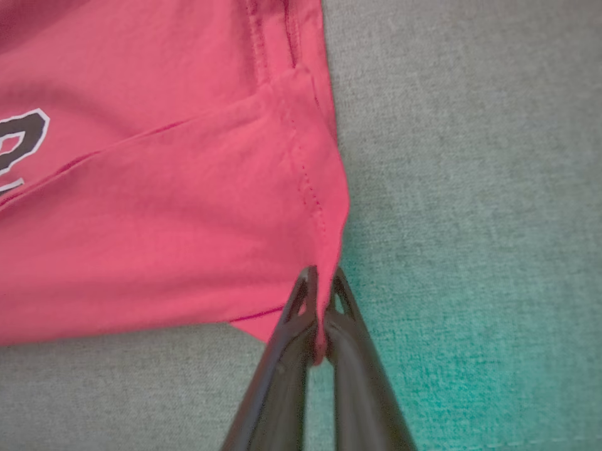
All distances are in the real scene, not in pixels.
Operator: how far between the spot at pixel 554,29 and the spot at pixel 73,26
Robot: 23.2 cm
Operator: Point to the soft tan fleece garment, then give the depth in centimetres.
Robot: no soft tan fleece garment in view
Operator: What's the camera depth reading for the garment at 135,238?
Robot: 12.5 cm
